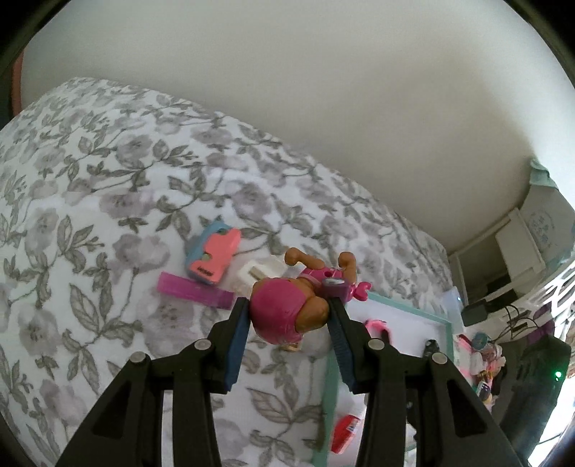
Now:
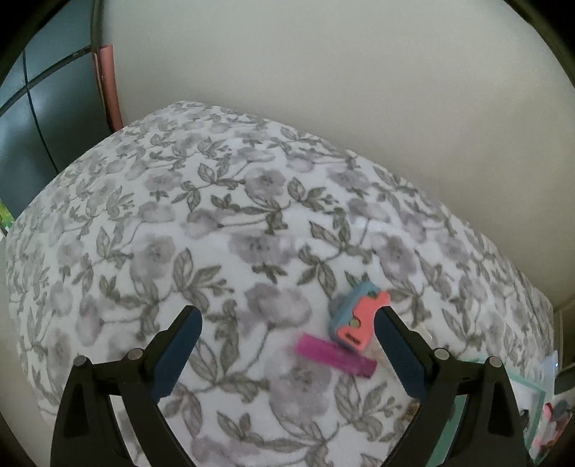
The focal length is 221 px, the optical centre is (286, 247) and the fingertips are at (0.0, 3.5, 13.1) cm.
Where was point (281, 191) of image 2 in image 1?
[147, 152]
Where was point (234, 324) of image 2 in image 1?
[107, 274]
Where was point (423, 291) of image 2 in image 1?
[280, 228]
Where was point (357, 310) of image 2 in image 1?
[207, 246]
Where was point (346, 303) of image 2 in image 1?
[198, 241]
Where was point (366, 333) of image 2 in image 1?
[217, 266]
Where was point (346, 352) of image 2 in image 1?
[203, 287]
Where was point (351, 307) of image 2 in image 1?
[201, 244]
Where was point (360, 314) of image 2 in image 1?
[210, 249]
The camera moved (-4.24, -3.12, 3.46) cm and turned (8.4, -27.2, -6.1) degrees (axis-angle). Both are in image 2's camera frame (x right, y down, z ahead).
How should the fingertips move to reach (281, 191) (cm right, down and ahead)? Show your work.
In image 1: (147, 152)
Lens distortion: too large to triangulate
Depth ≈ 31.2 cm
Right of the camera ≈ -0.7 cm
Down from the camera ≈ -8.1 cm
Offset = (right, down, depth) - fingertips = (-0.7, -8.1, 31.2) - (0.0, 3.5, 13.1) = (-0.7, -11.6, 18.1) cm
Is that point where the fingertips would close? no
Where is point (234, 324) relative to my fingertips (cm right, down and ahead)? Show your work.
In image 1: (107, 274)
Lens distortion: too large to triangulate
Depth ≈ 20.1 cm
Right of the camera ≈ -5.0 cm
Down from the camera ≈ 7.5 cm
Offset = (right, down, depth) - fingertips = (-5.0, 7.5, 20.1) - (0.0, 3.5, 13.1) = (-5.0, 4.0, 7.0) cm
Is that point where the fingertips would close? no
